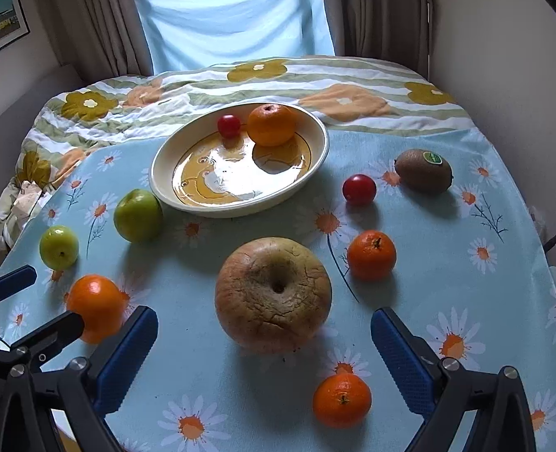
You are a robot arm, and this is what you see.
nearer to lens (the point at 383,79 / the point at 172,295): The point at 172,295
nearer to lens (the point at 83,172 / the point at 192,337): The point at 192,337
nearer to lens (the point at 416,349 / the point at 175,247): The point at 416,349
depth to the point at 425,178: 22.1 centimeters
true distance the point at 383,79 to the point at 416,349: 106.9 centimeters
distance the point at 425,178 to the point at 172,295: 26.3 centimeters
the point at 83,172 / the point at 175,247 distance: 30.0 centimeters
